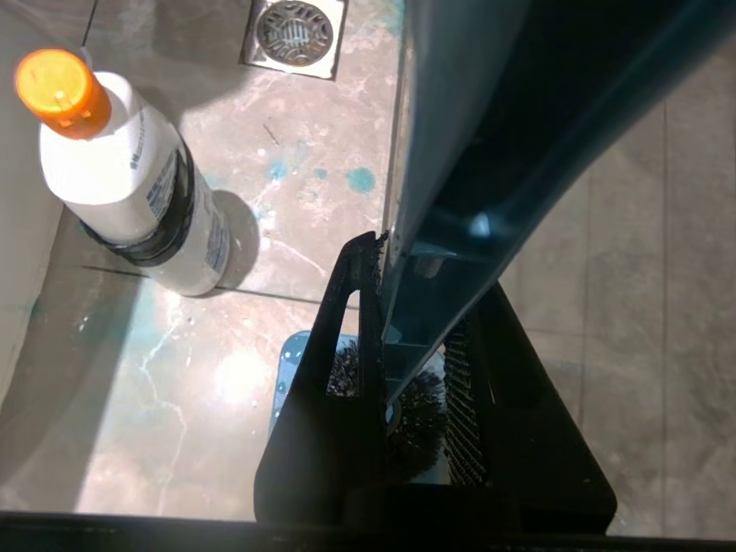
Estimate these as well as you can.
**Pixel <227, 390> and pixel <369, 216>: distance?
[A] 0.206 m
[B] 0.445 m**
A

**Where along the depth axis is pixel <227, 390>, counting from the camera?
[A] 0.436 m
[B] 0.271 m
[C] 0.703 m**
A

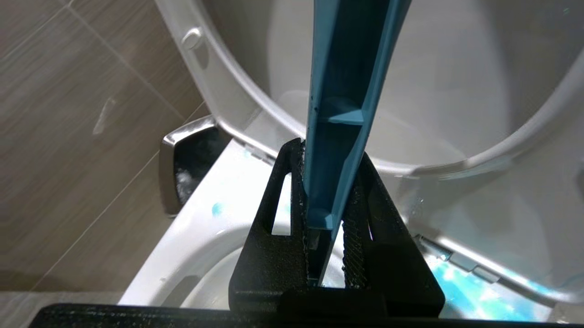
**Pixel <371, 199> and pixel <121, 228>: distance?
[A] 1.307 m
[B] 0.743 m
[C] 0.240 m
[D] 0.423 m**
B

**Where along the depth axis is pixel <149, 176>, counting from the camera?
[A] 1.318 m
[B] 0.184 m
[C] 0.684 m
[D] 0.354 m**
C

